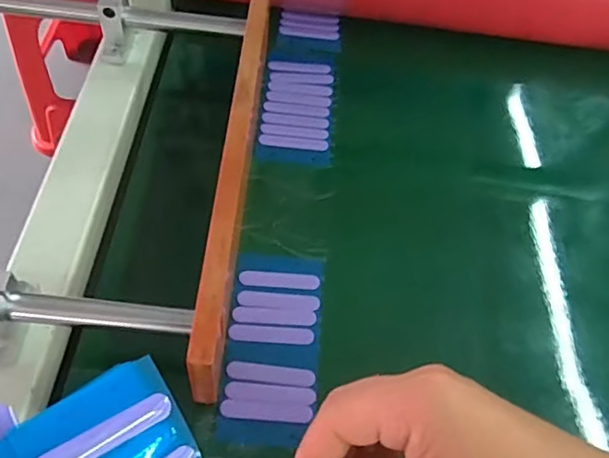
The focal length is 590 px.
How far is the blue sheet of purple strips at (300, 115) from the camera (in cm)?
46.0
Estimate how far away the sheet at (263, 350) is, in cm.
35.5
